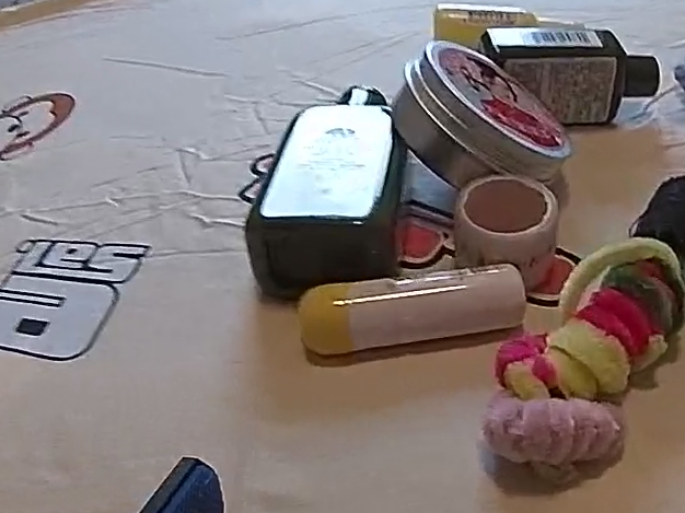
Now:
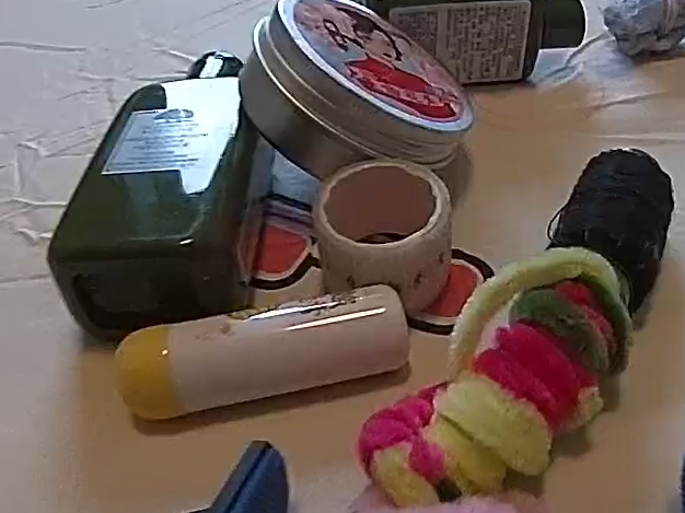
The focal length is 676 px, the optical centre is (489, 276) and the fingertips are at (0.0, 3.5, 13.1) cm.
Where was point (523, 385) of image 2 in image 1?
[611, 326]
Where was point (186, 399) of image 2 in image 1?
[357, 339]
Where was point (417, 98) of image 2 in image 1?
[531, 131]
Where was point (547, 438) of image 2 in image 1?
[627, 367]
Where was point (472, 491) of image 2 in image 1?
[573, 396]
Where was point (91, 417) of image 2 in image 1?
[270, 353]
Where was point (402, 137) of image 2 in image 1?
[520, 158]
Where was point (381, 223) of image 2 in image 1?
[505, 219]
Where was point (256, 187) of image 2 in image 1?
[405, 192]
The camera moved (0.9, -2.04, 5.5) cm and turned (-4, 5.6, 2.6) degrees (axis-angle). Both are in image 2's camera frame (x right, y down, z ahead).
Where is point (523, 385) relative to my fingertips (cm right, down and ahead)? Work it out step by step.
Same point in image 1: (611, 326)
Lens distortion: small
Corrected for the turn = (611, 326) rotated by (4, -5.6, -2.6) degrees = (545, 274)
Disparity in y = 274 - 385 = -111 px
Pixels from centre = 274 - 276 = -2 px
Depth = (focal length × move down - pixels from centre × move ahead) / disparity = (676 × (-2.04) - (-2) × 5.5) / (-111) = (-1379.04 - (-11)) / (-111) = -1368.04 / (-111) = 12.3 cm
Right of the camera = (x - centre x) × depth / focal length = (523 - 489) × 12.3 / 676 = 0.6 cm
Down from the camera = (y - centre y) × depth / focal length = (385 - 276) × 12.3 / 676 = 2.0 cm
Offset = (right, down, depth) - fingertips = (0.6, 2.0, 12.3) - (0.0, 3.5, 13.1) = (0.6, -1.5, -0.8) cm
Is that point where the fingertips would close? maybe
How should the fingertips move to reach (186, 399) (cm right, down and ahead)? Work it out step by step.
Same point in image 1: (357, 339)
Lens distortion: too large to triangulate
Depth ≈ 13.3 cm
Right of the camera ≈ -6.5 cm
Down from the camera ≈ 2.6 cm
Offset = (right, down, depth) - fingertips = (-6.5, 2.6, 13.3) - (0.0, 3.5, 13.1) = (-6.5, -0.9, 0.2) cm
Is that point where the fingertips would close? no
